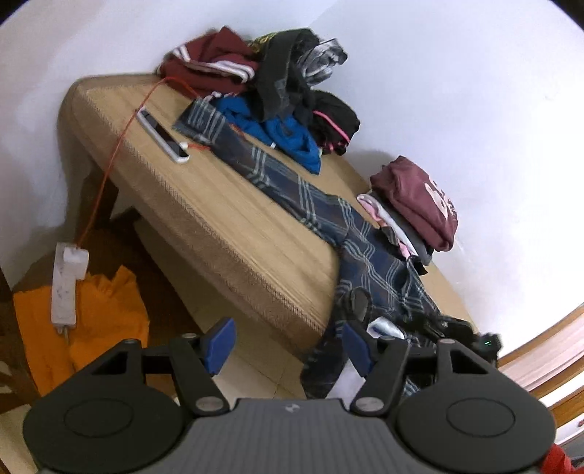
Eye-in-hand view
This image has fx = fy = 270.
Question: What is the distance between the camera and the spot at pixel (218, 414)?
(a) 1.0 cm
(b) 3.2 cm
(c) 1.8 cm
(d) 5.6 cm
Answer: (d) 5.6 cm

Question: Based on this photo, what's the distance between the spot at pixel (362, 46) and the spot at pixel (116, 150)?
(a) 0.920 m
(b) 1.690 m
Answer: (a) 0.920 m

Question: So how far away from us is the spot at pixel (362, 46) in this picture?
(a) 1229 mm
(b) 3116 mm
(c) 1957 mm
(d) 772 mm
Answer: (d) 772 mm

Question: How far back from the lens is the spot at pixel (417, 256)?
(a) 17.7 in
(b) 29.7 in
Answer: (b) 29.7 in

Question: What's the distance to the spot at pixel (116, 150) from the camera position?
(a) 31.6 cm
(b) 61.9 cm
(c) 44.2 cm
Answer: (a) 31.6 cm

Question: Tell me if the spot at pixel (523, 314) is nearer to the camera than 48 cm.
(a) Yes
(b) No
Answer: (b) No

